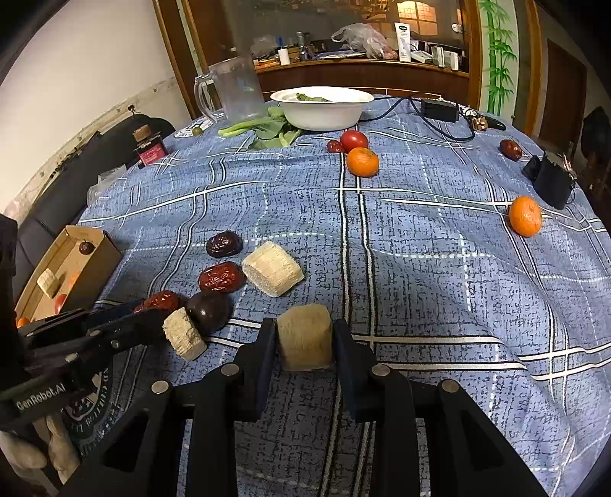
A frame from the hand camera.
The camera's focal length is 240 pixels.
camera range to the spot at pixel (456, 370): 10 cm
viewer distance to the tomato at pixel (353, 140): 23 cm
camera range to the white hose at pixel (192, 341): Not in frame
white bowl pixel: (323, 108)
